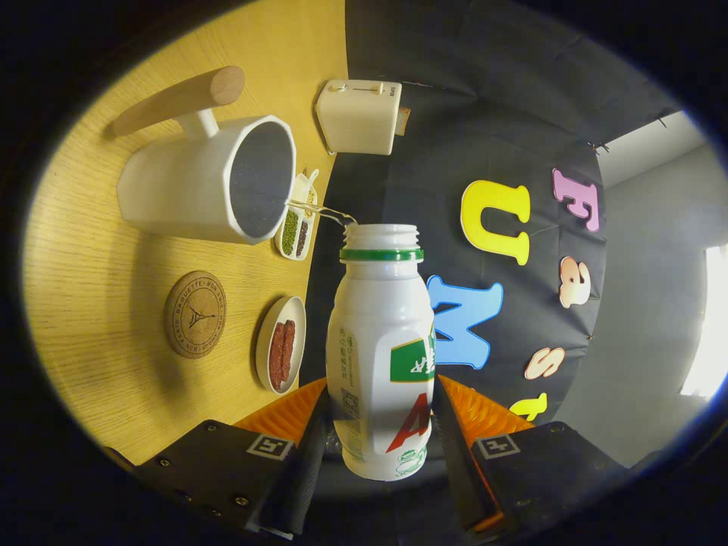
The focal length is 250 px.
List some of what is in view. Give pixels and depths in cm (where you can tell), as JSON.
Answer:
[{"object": "white plastic bottle", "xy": [381, 342], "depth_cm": 9.1}, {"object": "round cork coaster", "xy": [196, 315], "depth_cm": 18.7}, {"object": "pale wooden counter", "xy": [101, 258]}, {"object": "cream toaster", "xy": [359, 116], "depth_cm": 38.2}, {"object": "white handled cup", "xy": [214, 182], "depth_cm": 8.5}]

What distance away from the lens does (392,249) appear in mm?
95

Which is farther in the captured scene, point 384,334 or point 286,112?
point 286,112

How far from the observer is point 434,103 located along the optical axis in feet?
2.297

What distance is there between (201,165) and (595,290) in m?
1.225

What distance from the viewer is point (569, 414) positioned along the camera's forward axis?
2.354 ft

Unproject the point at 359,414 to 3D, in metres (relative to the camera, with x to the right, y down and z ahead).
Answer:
(-0.003, 0.072, 0.094)

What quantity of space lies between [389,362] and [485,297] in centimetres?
72.5

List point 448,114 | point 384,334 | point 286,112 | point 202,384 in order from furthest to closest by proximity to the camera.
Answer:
point 448,114 → point 286,112 → point 202,384 → point 384,334

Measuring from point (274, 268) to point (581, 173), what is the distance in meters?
1.255

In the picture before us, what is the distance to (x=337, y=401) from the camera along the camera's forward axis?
0.351 ft

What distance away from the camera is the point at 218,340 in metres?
0.231

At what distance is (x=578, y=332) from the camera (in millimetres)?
710

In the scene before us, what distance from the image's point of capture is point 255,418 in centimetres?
8.4

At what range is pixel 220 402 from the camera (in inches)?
8.50

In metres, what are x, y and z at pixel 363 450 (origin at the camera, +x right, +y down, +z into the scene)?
(-0.003, 0.102, 0.095)

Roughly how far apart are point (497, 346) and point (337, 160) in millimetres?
873

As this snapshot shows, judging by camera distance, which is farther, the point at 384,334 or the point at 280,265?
the point at 280,265
